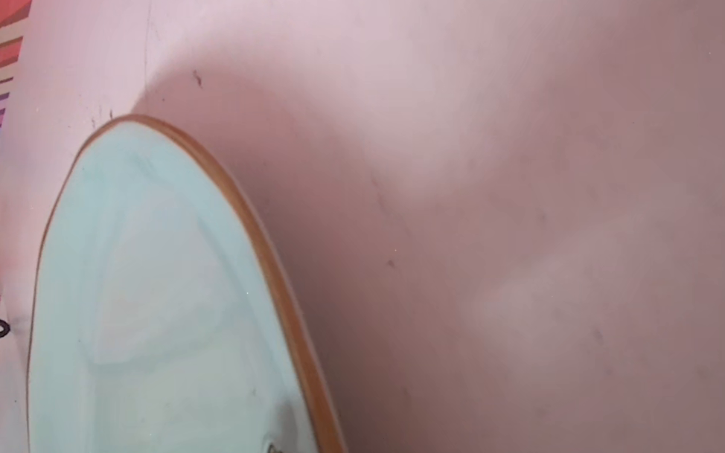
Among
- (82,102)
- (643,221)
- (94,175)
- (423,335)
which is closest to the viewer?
(643,221)

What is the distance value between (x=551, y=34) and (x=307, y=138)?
5.1 cm

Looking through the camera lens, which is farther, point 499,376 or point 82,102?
point 82,102

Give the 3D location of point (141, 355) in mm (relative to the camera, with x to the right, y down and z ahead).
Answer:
(-69, 38, 146)

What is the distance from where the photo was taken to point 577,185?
0.242 ft

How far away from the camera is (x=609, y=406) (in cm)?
7.1

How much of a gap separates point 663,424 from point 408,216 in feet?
0.15

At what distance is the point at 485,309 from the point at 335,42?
0.188 ft

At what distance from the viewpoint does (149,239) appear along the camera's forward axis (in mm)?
135

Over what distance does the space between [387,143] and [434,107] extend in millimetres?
11

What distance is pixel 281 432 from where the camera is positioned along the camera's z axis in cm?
9.6

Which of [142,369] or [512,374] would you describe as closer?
[512,374]

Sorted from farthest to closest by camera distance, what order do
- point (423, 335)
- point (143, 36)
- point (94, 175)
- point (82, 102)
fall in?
point (82, 102)
point (143, 36)
point (94, 175)
point (423, 335)

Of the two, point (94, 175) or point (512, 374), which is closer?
point (512, 374)

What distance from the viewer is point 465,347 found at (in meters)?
0.09

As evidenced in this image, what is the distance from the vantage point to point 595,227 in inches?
2.84

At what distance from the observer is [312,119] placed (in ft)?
0.35

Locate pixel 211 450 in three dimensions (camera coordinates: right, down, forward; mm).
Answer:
(-38, 52, 118)

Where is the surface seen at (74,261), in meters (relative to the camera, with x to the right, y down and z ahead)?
(-0.104, 0.012, 0.166)

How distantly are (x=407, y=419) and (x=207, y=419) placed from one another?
56 millimetres

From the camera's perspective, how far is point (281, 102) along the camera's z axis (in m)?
0.12

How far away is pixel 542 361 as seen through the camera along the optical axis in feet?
0.25

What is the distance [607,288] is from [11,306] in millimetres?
379
